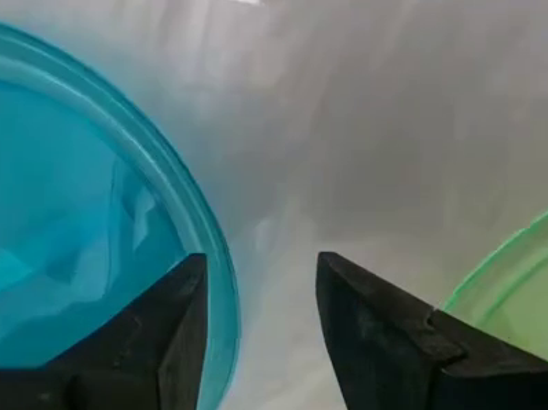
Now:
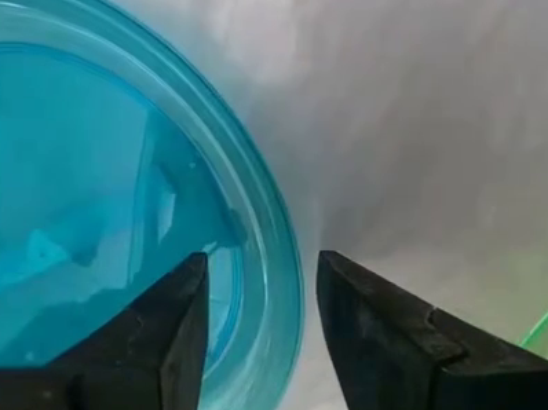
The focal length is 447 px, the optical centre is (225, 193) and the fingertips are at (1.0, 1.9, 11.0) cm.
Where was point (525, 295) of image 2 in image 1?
[447, 274]
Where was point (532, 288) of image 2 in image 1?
[453, 267]
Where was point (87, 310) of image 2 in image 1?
[61, 322]
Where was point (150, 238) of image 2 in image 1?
[125, 247]
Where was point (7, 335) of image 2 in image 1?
out of view
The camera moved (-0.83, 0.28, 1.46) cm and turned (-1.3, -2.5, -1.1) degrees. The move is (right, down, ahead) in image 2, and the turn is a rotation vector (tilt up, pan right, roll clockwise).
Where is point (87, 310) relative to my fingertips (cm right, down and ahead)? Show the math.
In image 1: (61, 322)
Lens distortion: small, but the shift is too small to rely on once the turn is undone
Depth ≈ 13.9 cm
Right of the camera = (x - centre x) × depth / focal length = (87 - 225) × 13.9 / 447 = -4.3 cm
Down from the camera = (y - centre y) × depth / focal length = (310 - 193) × 13.9 / 447 = 3.6 cm
Offset = (right, down, depth) - fingertips = (-4.3, 3.6, 13.9) - (1.0, 1.9, 11.0) = (-5.3, 1.7, 2.9) cm
Between the fingers? no
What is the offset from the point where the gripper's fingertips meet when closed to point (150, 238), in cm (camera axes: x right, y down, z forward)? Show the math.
In image 1: (125, 247)
Lens distortion: too large to triangulate
Depth ≈ 12.5 cm
Right of the camera = (x - centre x) × depth / focal length = (150 - 225) × 12.5 / 447 = -2.1 cm
Down from the camera = (y - centre y) × depth / focal length = (238 - 193) × 12.5 / 447 = 1.3 cm
Offset = (right, down, depth) - fingertips = (-2.1, 1.3, 12.5) - (1.0, 1.9, 11.0) = (-3.1, -0.6, 1.5) cm
Between the fingers? no
